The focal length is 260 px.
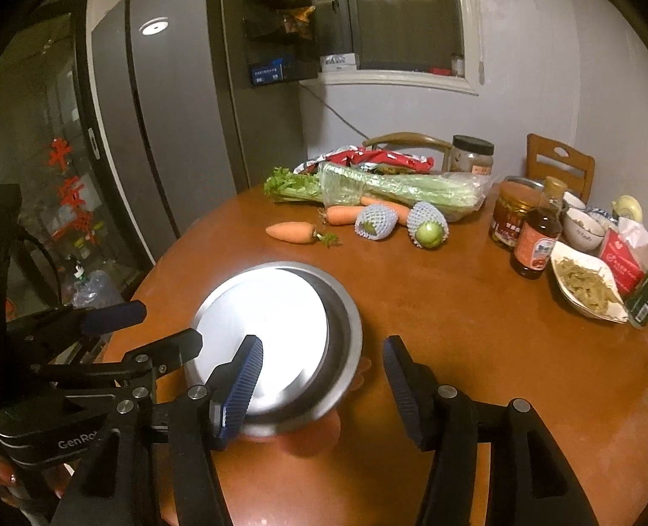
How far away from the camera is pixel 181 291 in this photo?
344 millimetres

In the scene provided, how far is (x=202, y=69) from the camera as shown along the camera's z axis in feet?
2.048

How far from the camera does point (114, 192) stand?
1.190 meters

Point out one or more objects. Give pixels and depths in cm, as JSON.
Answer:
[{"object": "sauce bottle", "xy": [537, 241], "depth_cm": 27.2}, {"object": "pale shallow plate", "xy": [261, 321], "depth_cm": 17.4}, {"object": "wider dark-walled steel bowl", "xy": [342, 343], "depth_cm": 17.0}]

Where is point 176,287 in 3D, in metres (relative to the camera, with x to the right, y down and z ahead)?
(-0.222, 0.036, 0.350)

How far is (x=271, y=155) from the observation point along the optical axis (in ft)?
3.599

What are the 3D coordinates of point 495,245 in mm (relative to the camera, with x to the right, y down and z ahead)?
(293, -33, 377)

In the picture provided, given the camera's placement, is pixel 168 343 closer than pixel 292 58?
Yes

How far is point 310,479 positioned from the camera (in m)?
0.157

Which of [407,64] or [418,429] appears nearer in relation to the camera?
[418,429]

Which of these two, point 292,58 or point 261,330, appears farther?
point 292,58

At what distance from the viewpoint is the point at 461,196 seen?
380mm

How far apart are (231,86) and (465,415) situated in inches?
40.04

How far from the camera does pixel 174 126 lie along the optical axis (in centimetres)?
79.9

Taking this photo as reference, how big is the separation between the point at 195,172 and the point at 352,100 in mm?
858

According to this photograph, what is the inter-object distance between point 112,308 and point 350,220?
0.364m

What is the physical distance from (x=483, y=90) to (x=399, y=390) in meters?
1.430

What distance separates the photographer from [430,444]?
0.192 feet
